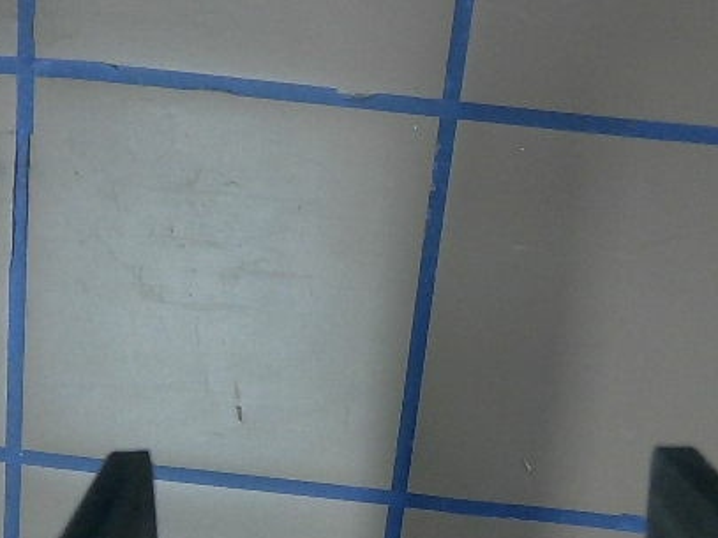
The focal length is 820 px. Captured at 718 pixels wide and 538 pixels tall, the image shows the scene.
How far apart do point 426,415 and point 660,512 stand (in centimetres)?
35.7

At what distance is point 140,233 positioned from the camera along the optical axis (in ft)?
1.540

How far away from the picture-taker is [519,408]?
485 mm

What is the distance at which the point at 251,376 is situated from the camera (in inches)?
18.97

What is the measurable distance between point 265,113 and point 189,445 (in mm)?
201

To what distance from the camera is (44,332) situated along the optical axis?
47.7cm

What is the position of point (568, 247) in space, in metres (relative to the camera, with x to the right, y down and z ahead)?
(0.120, -0.012, 0.472)

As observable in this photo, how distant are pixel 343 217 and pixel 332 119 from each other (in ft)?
0.184

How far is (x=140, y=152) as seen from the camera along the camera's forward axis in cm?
46.3

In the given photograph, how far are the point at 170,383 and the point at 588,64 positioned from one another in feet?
0.988

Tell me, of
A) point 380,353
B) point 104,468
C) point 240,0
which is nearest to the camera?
point 104,468

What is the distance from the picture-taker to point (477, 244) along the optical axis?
0.471m

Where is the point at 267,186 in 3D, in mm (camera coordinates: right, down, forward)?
(-53, -47, 466)

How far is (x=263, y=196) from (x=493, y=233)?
13.3 cm

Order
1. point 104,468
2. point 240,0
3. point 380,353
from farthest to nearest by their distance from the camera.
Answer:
point 380,353 > point 240,0 > point 104,468

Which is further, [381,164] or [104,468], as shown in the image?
[381,164]

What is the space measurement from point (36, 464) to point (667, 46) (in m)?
0.439

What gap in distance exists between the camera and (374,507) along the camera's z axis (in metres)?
0.493

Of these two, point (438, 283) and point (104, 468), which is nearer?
point (104, 468)

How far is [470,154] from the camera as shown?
18.28 inches

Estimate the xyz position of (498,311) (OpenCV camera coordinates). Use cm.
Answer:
(8.1, 2.5, 47.7)

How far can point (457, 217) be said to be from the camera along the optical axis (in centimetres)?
46.9

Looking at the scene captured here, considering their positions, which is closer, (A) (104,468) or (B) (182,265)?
(A) (104,468)
